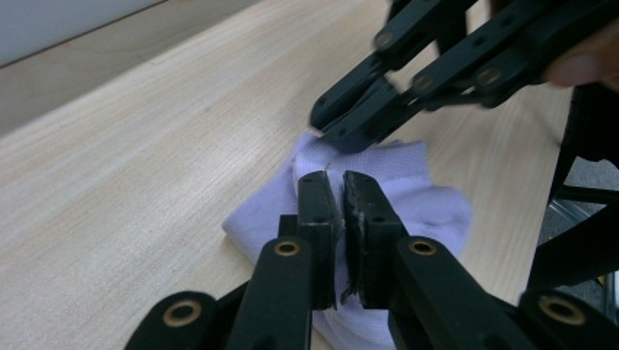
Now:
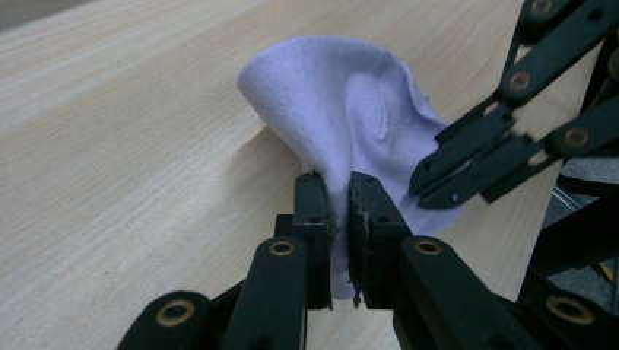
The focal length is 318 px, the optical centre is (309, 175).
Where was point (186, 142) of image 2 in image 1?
[200, 218]
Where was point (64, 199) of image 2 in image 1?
[94, 287]
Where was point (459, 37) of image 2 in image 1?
hidden
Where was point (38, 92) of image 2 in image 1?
[63, 182]
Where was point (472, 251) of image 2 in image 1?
hidden
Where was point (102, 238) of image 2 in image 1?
[131, 323]
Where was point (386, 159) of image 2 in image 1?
hidden
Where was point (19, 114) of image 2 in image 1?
[48, 206]
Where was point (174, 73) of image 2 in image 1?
[185, 150]
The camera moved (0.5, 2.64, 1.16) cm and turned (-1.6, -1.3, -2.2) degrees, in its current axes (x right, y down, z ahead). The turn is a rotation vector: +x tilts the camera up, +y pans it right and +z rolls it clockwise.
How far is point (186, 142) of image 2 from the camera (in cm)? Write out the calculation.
Same point in image 1: (200, 218)
Lens distortion: small
Corrected for the turn = (200, 218) rotated by (1.6, 1.3, 2.2) degrees = (207, 205)
Disparity in y = 205 - 142 = 63 px
Pixels from centre = 205 - 175 = 30 px
Depth = (focal length * move down - pixels from centre * move ahead) / disparity = (318 * 2.64 - 30 * 1.16) / 63 = (839.52 - 34.8) / 63 = 804.72 / 63 = 12.8 cm
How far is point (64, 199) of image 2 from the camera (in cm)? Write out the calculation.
Same point in image 1: (94, 287)
Lens distortion: small
Corrected for the turn = (94, 287) rotated by (1.6, 1.3, 2.2) degrees = (102, 268)
Disparity in y = 268 - 199 = 69 px
Pixels from centre = 268 - 175 = 93 px
Depth = (focal length * move down - pixels from centre * move ahead) / disparity = (318 * 2.64 - 93 * 1.16) / 69 = (839.52 - 107.88) / 69 = 731.64 / 69 = 10.6 cm
